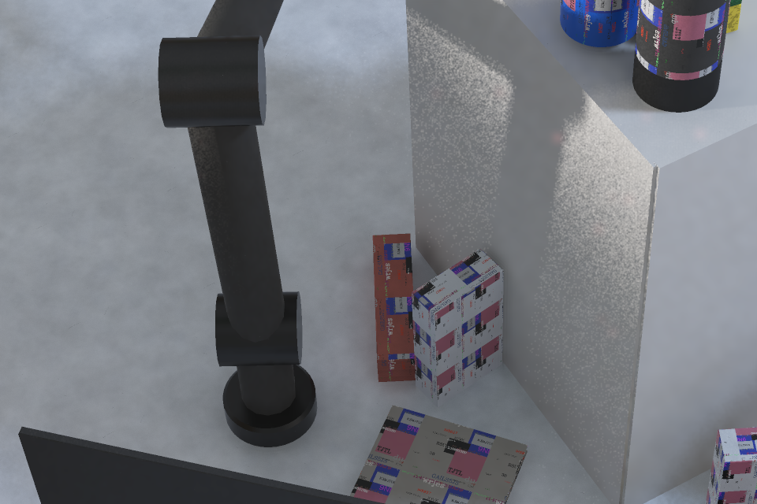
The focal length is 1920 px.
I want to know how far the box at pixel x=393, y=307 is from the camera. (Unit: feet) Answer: Close to 7.2 ft.
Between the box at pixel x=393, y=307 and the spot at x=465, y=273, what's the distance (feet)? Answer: I'd say 0.5 ft.
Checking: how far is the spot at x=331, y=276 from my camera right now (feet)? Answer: It's roughly 7.5 ft from the lens.
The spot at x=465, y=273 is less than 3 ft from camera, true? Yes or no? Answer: no
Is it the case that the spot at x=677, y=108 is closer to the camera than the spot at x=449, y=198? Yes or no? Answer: yes
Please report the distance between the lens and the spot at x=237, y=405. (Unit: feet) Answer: 7.0 ft, roughly.
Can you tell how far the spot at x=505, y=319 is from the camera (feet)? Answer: It's about 7.0 ft away.
